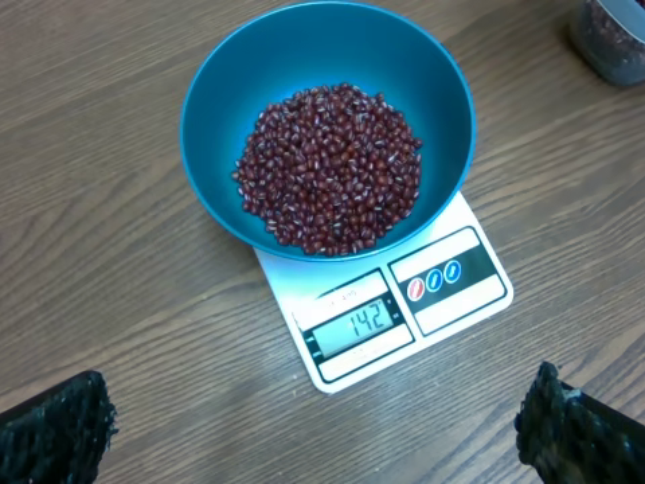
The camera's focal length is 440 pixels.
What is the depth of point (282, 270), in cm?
30.5
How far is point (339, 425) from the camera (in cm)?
29.3
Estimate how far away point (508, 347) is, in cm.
30.5
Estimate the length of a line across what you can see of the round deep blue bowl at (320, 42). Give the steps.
Actual size ≈ 16.6 cm
Edge pixels: (180, 146), (474, 116)
Size in the image = √((474 − 180)² + (146 − 116)²) = 296 px
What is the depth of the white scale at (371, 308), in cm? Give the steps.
Actual size ≈ 15.0 cm
Edge pixels: (288, 325), (485, 238)
Size in the image = √((485 − 288)² + (325 − 238)²) = 215 px
Depth = focal length × actual size ÷ size in the image = 440 × 15.0 ÷ 215 = 30.7 cm
